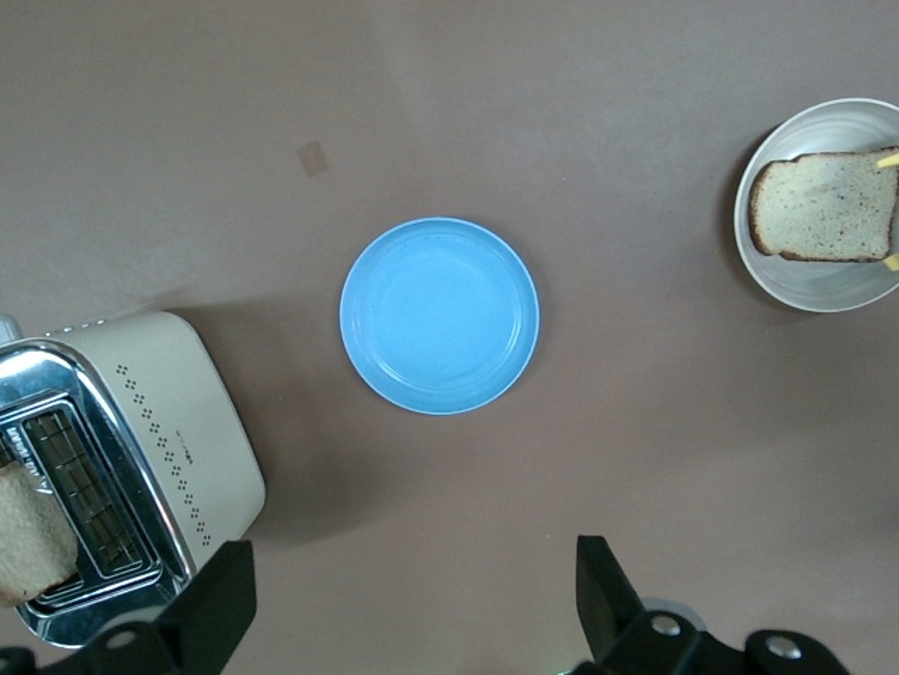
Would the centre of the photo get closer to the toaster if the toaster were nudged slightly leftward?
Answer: No
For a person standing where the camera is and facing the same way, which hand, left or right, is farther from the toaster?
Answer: Right
